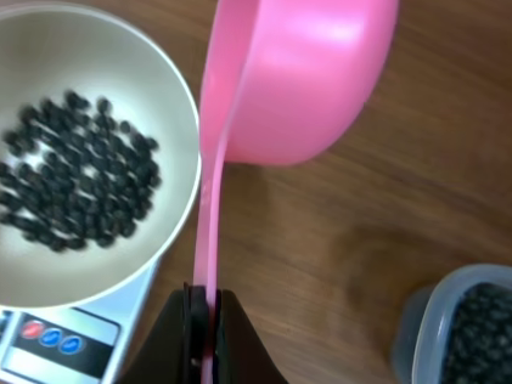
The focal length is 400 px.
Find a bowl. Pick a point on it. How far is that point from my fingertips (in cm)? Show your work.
Where the fingertips would meet: pixel (203, 309), depth: about 9.5 cm
Bowl: pixel (28, 51), depth: about 24.6 cm
Forward = object depth - fingertip depth = 24.6 - 9.5 = 15.1 cm
Right of the fingertips: about -11.0 cm
Down from the fingertips: about -10.6 cm
Total distance = sqrt(forward^2 + right^2 + down^2) = sqrt(15.1^2 + (-11.0)^2 + (-10.6)^2) = 21.5 cm
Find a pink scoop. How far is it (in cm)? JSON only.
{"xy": [307, 11], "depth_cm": 9.0}
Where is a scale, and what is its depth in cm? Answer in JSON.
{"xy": [55, 345], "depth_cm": 26.5}
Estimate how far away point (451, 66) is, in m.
0.353
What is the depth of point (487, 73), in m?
0.355
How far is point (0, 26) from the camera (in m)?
0.223
